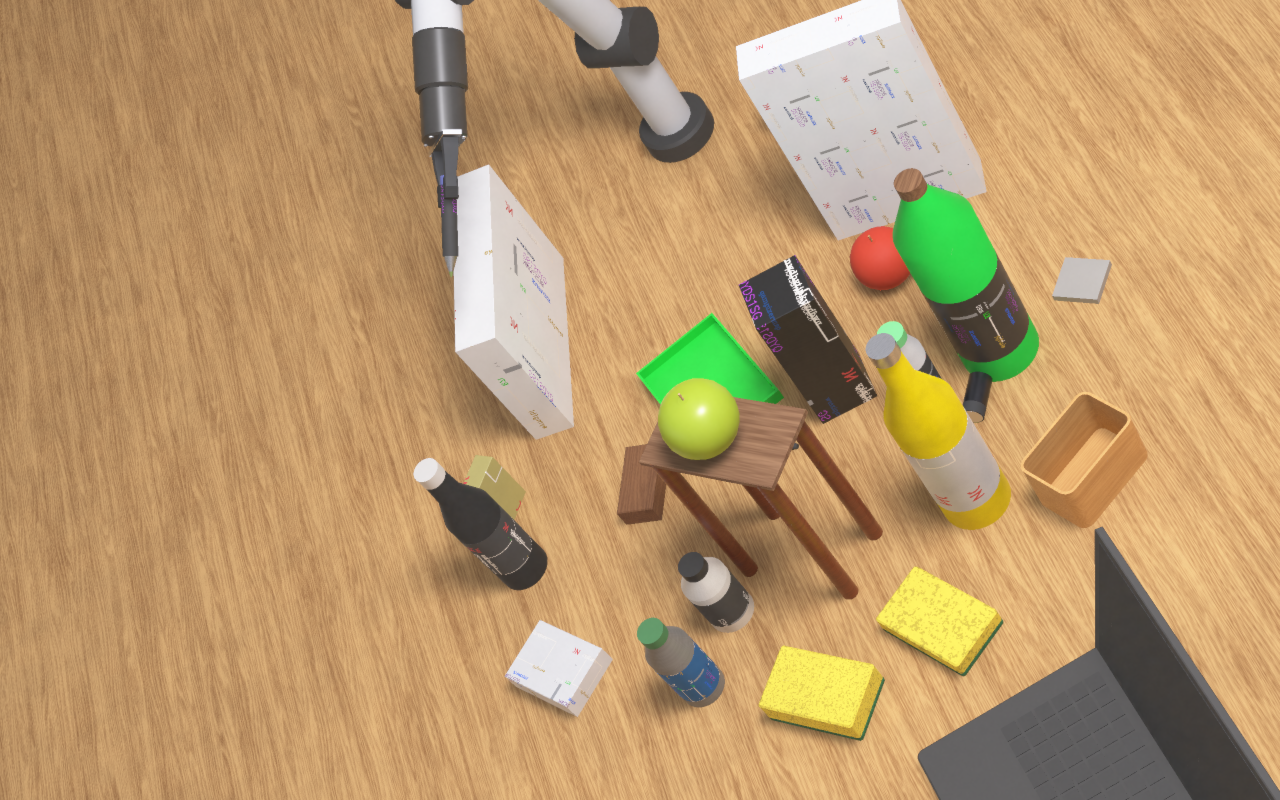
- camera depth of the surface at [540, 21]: 2.93 metres.
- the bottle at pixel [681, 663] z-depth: 2.13 metres.
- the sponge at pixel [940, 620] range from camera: 2.09 metres.
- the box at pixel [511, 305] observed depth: 2.42 metres.
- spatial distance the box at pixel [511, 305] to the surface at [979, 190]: 0.56 metres.
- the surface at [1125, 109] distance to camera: 2.38 metres.
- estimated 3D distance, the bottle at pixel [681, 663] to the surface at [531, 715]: 0.24 metres.
